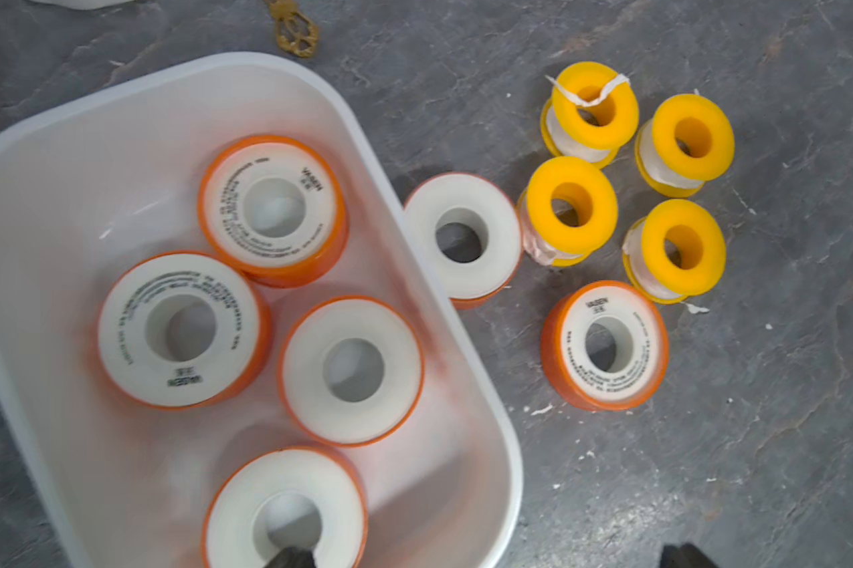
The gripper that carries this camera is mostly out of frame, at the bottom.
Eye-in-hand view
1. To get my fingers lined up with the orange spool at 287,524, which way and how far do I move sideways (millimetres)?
left: 102 mm
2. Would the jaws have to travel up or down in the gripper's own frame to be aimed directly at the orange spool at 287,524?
down
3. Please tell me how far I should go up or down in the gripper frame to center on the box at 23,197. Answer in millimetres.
up: 42 mm
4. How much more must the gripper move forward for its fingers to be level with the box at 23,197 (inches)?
5.1 in
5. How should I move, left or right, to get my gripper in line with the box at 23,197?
left
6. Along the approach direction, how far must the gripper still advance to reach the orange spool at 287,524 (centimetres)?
9.7 cm
